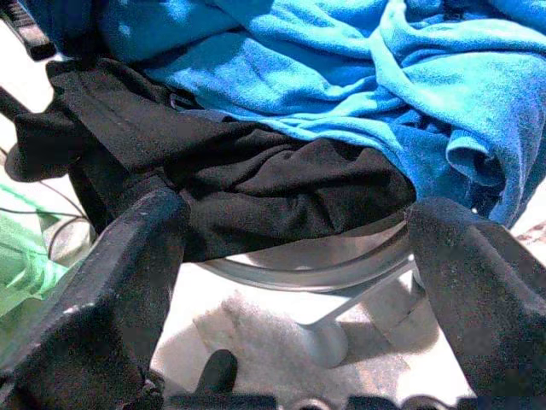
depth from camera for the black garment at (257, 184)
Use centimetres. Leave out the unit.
16.5
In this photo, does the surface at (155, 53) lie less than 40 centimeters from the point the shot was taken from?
Yep
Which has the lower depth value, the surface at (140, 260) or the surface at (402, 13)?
surface at (140, 260)
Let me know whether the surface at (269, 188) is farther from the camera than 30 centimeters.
Nope
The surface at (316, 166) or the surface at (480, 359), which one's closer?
surface at (480, 359)
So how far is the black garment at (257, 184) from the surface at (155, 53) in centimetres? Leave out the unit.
10.7
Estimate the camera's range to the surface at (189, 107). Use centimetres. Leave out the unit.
20.4
